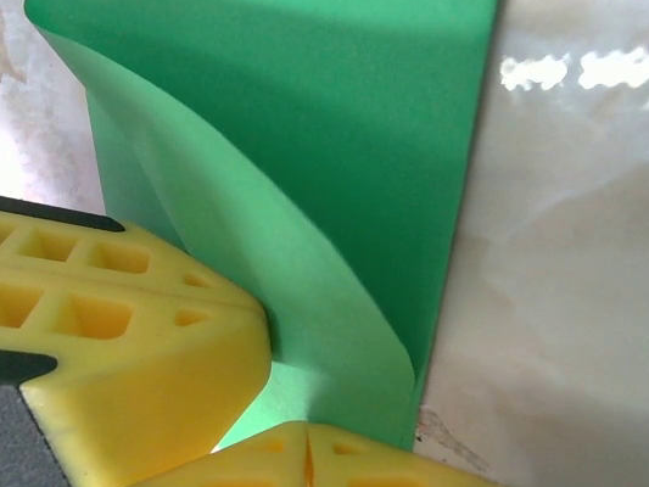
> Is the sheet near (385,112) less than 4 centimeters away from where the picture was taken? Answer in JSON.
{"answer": false}
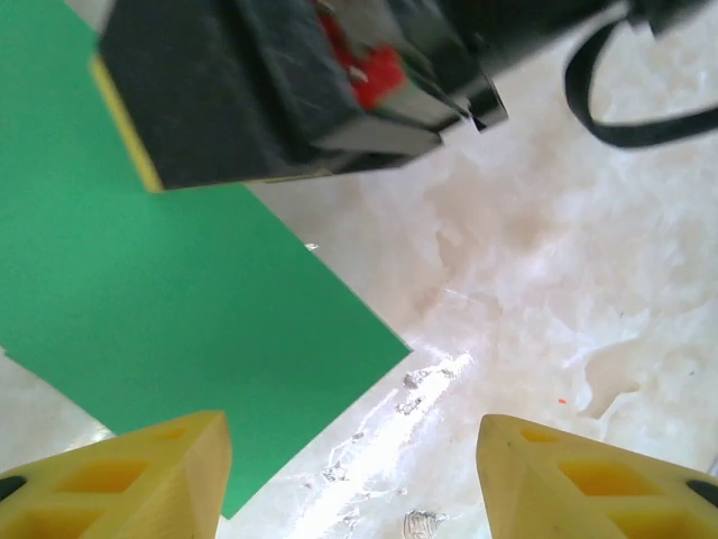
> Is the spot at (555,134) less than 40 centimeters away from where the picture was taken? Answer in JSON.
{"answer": true}
